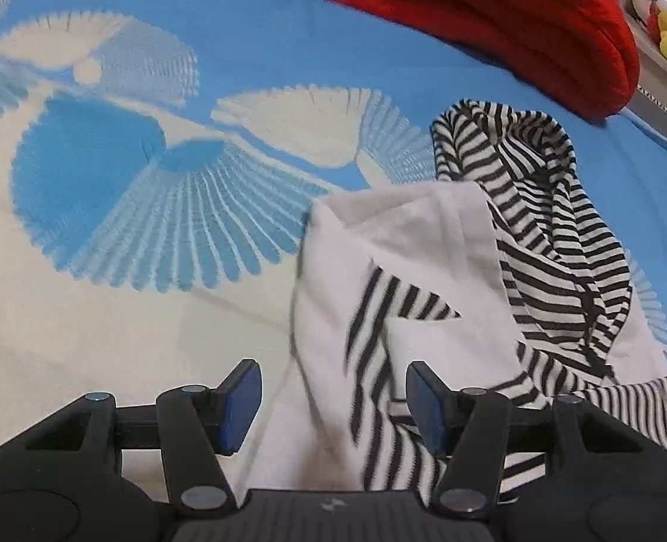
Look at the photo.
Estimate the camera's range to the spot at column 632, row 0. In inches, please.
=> About 49.4 inches.
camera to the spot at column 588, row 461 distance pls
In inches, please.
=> It's about 2.5 inches away.
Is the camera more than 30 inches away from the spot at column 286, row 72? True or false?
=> false
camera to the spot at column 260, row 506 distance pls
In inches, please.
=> I'd say 2.3 inches.
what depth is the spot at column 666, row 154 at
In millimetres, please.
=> Maybe 767 millimetres.
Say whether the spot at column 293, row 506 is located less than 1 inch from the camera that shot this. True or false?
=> false
